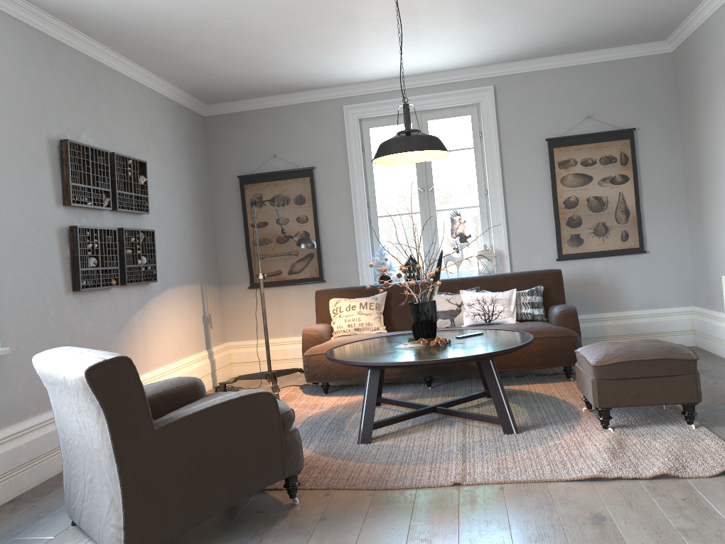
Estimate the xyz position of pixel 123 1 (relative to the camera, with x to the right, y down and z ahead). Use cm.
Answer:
(-144, -163, 378)

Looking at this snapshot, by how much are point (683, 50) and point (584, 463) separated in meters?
4.11

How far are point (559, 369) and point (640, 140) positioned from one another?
2253mm

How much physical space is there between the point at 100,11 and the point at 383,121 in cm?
288

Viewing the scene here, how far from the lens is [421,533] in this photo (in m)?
2.39

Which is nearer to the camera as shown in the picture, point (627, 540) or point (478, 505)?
point (627, 540)

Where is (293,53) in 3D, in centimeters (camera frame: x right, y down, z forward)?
(-55, -173, 500)

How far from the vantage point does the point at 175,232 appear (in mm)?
5482

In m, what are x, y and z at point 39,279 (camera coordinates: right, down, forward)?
(-1.88, 0.05, 3.67)

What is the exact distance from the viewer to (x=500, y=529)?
7.76 ft

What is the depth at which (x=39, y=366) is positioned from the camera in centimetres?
266

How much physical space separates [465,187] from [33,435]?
4156 millimetres

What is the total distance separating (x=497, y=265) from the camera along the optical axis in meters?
5.95

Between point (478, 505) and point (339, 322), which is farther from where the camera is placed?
point (339, 322)

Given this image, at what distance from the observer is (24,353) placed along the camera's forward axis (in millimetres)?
3496

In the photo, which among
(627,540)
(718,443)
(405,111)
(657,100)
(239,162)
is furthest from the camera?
(239,162)

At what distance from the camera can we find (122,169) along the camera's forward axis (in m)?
4.60

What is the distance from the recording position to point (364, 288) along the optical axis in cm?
558

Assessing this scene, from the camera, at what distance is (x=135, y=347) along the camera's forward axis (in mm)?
4660

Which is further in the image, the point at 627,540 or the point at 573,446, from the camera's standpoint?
the point at 573,446

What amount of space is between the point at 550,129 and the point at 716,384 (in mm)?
2701

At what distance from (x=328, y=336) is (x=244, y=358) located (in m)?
1.41

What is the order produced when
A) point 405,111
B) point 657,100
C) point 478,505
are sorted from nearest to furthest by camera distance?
point 478,505, point 405,111, point 657,100
